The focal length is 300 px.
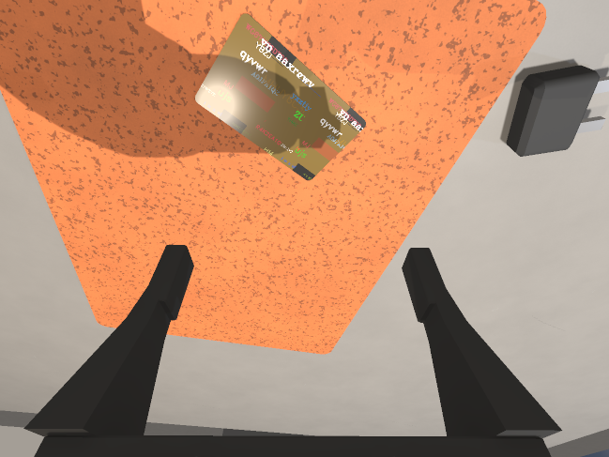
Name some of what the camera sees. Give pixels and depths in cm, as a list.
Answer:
- card (277, 100): 16.6 cm
- plug (556, 109): 15.2 cm

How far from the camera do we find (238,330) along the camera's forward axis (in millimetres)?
342

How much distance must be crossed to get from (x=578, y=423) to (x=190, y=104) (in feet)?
2.63

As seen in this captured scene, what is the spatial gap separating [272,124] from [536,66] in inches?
5.66

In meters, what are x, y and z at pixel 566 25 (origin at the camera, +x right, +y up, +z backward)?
(0.126, 0.098, -0.143)

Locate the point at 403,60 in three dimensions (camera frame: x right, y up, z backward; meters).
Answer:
(0.051, 0.087, -0.152)

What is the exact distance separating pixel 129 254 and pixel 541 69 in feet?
1.03

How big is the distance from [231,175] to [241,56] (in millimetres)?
74

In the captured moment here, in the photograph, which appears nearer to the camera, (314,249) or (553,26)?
(553,26)

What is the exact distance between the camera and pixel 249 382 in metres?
0.45

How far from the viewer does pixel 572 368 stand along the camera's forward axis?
0.40m

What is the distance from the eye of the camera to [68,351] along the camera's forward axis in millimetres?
386

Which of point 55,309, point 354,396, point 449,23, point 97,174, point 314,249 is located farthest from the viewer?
point 354,396

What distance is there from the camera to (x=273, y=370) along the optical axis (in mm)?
416

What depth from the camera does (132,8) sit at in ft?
0.46

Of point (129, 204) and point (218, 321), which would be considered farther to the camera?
point (218, 321)

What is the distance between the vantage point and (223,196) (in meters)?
0.21

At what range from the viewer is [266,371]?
418mm
